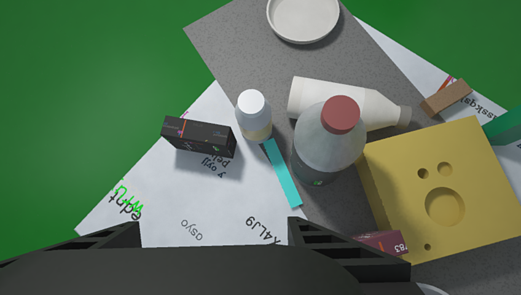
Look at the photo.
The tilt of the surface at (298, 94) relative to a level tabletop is 15 degrees.
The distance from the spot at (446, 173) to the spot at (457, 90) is 12.7 cm.
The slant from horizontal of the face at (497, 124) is 90 degrees.
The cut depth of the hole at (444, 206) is 1.3 cm.
